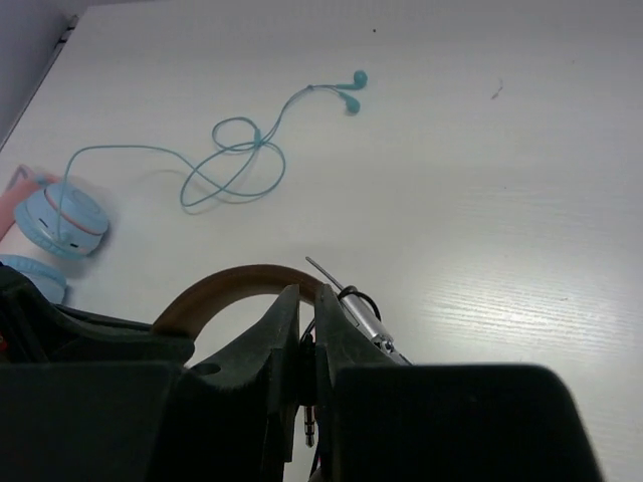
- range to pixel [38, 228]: 0.370 meters.
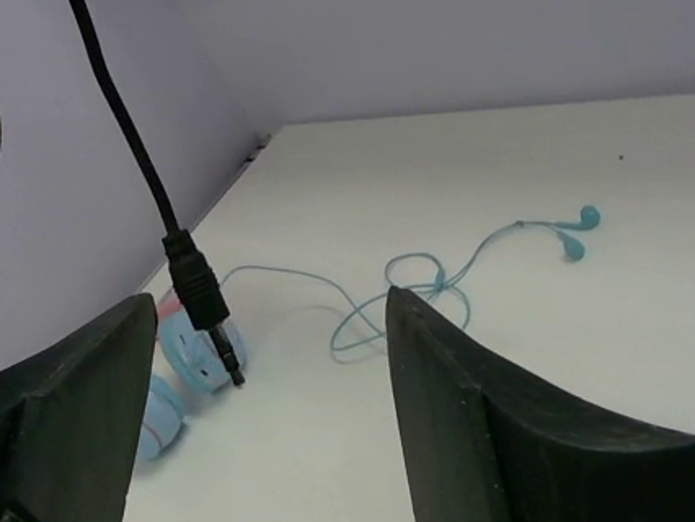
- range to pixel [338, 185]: 0.756 meters.
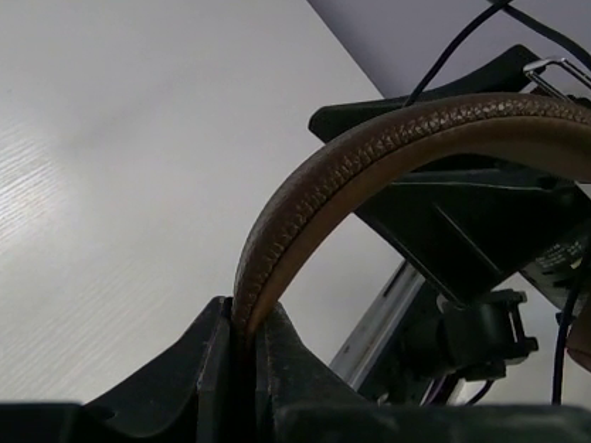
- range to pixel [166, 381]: 0.087 meters.
